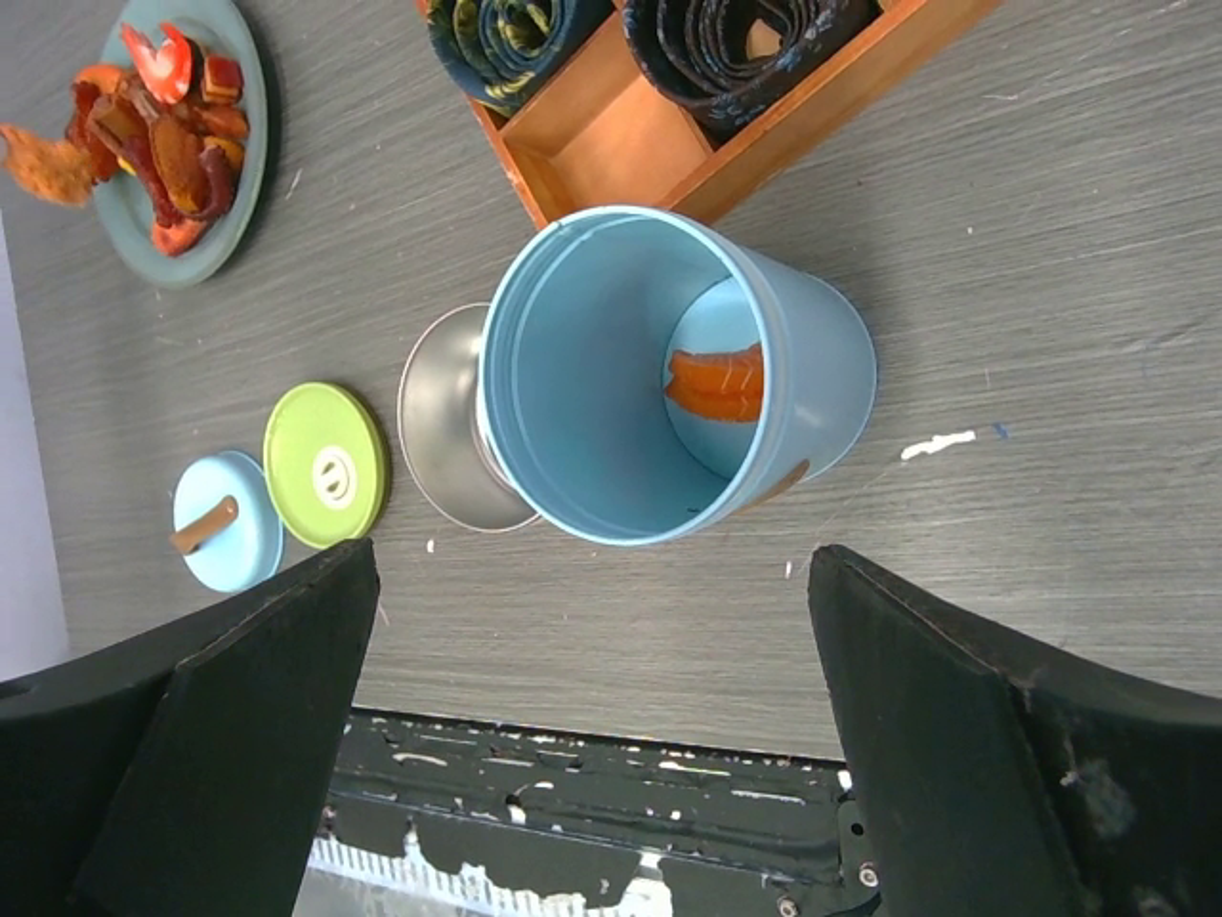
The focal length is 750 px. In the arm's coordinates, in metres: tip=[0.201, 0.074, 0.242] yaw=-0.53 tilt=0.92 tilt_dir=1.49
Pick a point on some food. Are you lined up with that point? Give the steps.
Food: pixel (715, 386)
Going straight down, the gripper lands at: (743, 506)
Gap right in the picture ≈ -0.055 m
Gap up in the picture ≈ 0.041 m
Picture right, in the arm's axes = (cos(yaw), sin(yaw)) = (cos(-0.53), sin(-0.53)) = (0.863, -0.506)
Picture up, in the arm's axes = (-sin(yaw), cos(yaw)) = (0.506, 0.863)
Move = gap right × picture right + gap up × picture up = -0.055 × (0.863, -0.506) + 0.041 × (0.506, 0.863) = (-0.027, 0.063) m
Target = tip + move = (0.201, 0.074) + (-0.027, 0.063) = (0.174, 0.137) m
Distance to move = √((-0.027)² + 0.063²) = 0.069 m
Lined up (within 0.02 m)? 0.069 ≥ 0.02, so no
